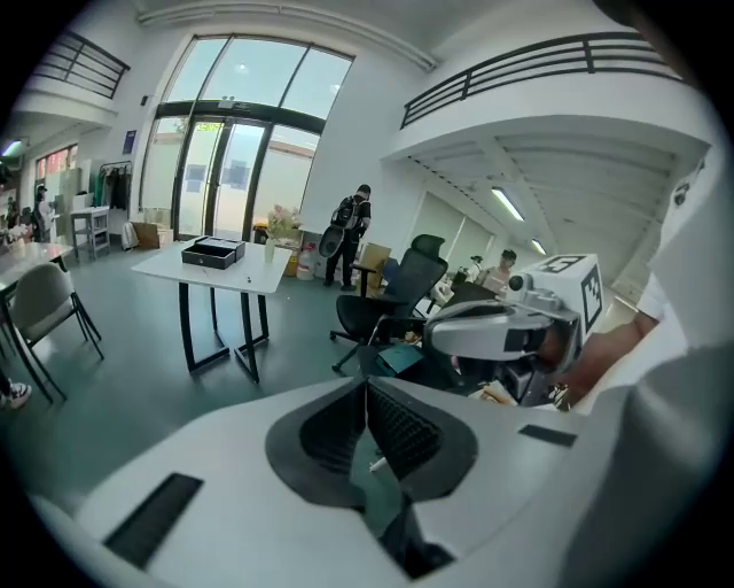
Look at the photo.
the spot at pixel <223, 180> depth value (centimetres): 234
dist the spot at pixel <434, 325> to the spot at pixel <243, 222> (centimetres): 387
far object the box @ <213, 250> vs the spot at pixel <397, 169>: spot at pixel <397, 169>
